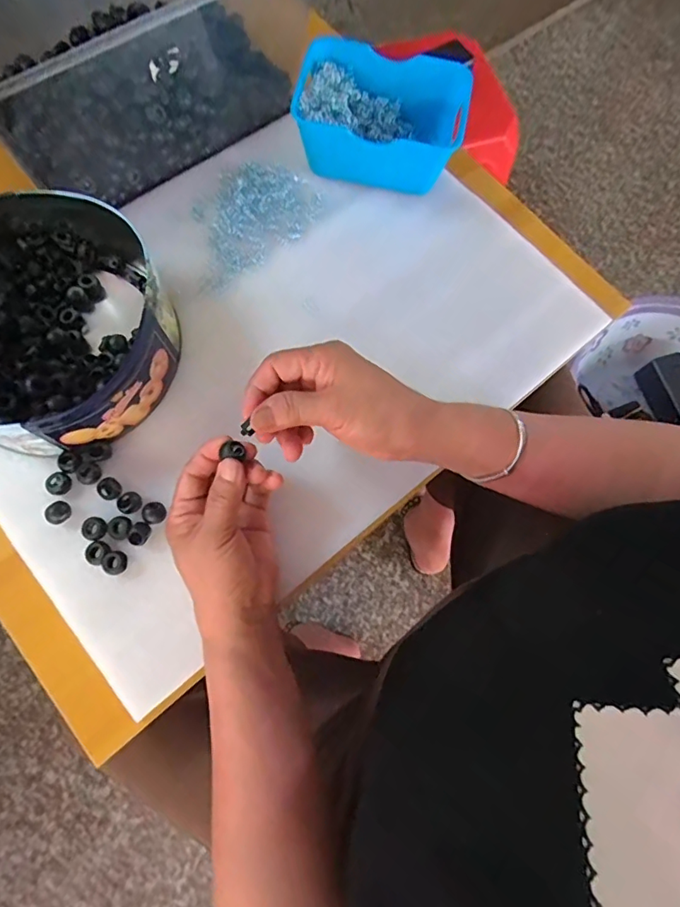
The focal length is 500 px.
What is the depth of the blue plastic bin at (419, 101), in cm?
46.6
